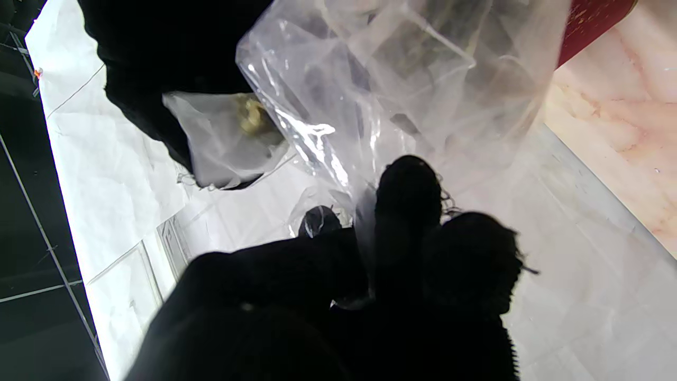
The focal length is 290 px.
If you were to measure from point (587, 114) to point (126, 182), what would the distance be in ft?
2.630

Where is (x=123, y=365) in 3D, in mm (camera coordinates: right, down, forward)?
(-427, 333, 567)

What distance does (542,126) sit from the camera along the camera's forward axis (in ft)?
1.336

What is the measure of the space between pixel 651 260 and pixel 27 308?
2.295m

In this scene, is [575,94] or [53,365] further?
[53,365]

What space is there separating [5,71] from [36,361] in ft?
6.078

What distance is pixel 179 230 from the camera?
57.2 centimetres

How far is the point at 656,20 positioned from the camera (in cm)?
18.7

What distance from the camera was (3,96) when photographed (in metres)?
1.795

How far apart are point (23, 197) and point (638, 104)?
2488 millimetres

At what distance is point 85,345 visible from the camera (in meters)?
1.559

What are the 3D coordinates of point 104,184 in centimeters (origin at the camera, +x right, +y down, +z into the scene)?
(-52.4, -3.0, 64.3)

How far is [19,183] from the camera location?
1.641m

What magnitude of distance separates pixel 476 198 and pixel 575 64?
19.5 centimetres

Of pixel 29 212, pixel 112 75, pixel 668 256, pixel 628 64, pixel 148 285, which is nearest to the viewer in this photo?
pixel 112 75

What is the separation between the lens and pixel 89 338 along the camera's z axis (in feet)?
5.196

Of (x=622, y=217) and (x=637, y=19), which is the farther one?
(x=622, y=217)

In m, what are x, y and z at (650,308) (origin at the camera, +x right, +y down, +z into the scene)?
(0.392, 0.139, 0.354)

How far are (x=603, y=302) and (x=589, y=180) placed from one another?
161 mm

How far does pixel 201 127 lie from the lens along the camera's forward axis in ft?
0.428

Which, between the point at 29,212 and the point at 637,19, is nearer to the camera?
the point at 637,19

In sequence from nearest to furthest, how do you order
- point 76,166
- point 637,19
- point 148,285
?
point 637,19 → point 148,285 → point 76,166

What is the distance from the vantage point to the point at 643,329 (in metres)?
0.353
